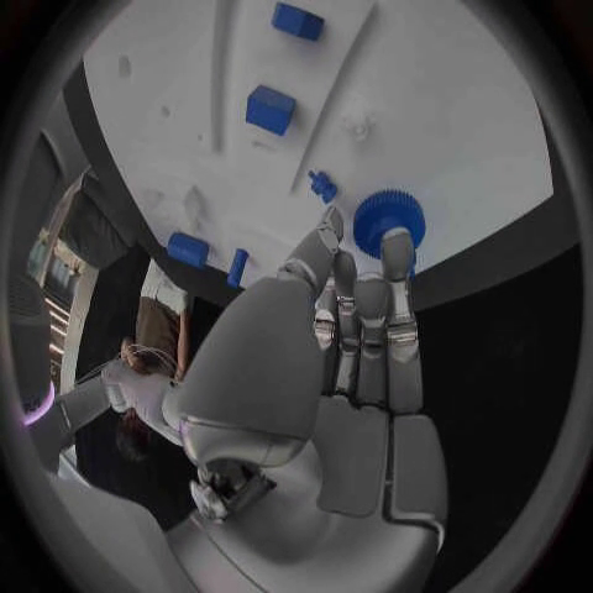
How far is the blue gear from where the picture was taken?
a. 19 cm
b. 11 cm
b
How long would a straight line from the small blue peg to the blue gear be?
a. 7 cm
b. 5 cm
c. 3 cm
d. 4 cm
b
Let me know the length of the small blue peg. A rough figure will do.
2 cm
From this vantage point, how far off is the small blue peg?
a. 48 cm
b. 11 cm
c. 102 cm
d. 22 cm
b
